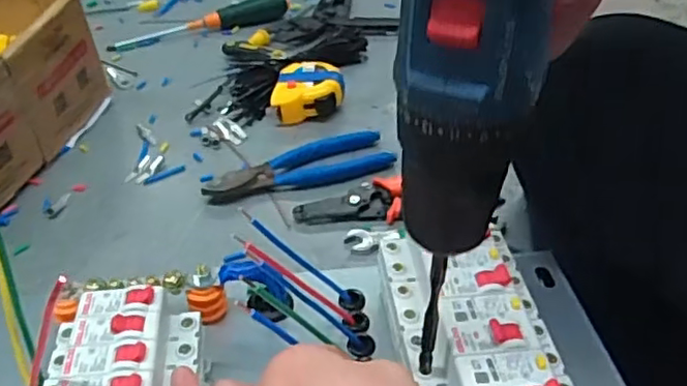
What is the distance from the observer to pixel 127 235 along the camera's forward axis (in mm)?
519

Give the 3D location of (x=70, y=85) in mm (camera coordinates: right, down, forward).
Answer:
(-262, -103, 607)

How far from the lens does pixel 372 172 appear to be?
56.4 cm

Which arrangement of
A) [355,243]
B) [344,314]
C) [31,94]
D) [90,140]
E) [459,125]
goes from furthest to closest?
1. [90,140]
2. [31,94]
3. [355,243]
4. [344,314]
5. [459,125]

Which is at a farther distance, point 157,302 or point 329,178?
point 329,178

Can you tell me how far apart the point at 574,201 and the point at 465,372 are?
195mm

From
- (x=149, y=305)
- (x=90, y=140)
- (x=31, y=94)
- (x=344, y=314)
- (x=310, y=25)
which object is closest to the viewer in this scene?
(x=149, y=305)

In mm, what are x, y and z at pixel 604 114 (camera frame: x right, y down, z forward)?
(176, -54, 447)

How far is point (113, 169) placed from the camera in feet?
1.913

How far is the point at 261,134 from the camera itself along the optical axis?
0.622 metres

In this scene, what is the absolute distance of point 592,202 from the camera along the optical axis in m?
0.455

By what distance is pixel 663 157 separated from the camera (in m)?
0.446

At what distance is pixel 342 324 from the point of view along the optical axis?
41.4 centimetres

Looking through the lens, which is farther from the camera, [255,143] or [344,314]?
[255,143]

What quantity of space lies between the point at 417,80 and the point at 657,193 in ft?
0.991

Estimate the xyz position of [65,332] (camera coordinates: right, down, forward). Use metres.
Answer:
(-0.152, 0.076, 0.350)

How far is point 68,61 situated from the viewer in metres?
0.600

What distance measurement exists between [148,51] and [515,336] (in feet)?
1.975

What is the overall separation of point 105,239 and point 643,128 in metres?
0.407

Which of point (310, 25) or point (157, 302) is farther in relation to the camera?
point (310, 25)

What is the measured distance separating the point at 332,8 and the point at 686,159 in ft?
1.647

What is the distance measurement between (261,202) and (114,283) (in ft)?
0.547

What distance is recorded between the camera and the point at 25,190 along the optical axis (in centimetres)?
55.2
